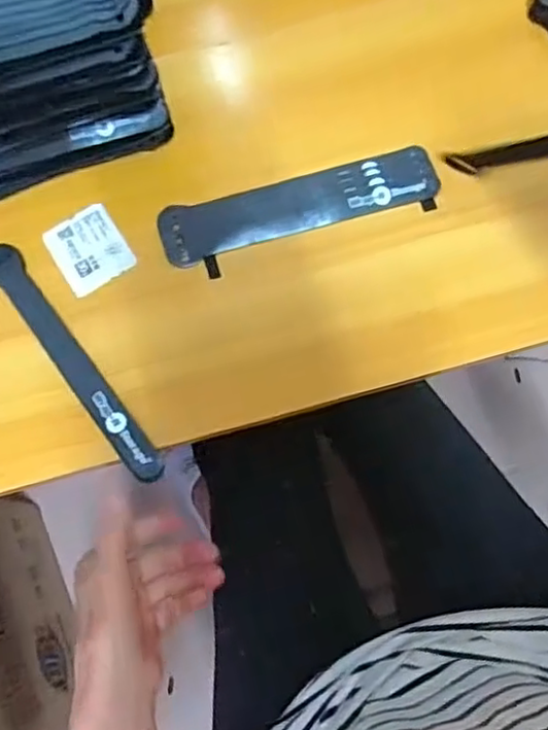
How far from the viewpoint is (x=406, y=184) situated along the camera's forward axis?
0.47 metres

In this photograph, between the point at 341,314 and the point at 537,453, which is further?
the point at 537,453

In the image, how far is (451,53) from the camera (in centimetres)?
64.3

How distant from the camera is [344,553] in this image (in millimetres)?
576

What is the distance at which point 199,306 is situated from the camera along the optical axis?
464 mm

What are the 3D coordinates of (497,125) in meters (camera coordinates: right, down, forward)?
(0.219, -0.236, 0.637)

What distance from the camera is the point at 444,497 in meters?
0.56

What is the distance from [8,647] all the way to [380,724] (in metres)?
0.49

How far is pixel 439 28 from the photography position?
0.64 metres

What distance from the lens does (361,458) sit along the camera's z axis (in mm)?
577

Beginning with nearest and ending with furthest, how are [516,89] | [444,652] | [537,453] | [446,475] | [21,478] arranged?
[444,652], [21,478], [446,475], [516,89], [537,453]

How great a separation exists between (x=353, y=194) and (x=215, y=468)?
0.838 feet

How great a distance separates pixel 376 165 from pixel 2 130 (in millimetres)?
260

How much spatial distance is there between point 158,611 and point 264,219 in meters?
0.28

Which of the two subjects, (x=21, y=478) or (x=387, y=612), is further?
(x=387, y=612)

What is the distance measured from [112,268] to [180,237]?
5.4 cm

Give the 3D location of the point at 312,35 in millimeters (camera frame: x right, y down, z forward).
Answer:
(40, -342, 674)

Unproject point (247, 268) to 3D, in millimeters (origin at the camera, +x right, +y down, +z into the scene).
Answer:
(-18, -69, 464)

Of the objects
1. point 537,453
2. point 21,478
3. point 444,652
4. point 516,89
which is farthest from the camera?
point 537,453

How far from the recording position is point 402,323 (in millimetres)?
464

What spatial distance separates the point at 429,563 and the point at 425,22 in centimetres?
51.8

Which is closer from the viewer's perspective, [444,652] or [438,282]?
[444,652]

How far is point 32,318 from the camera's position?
461 mm
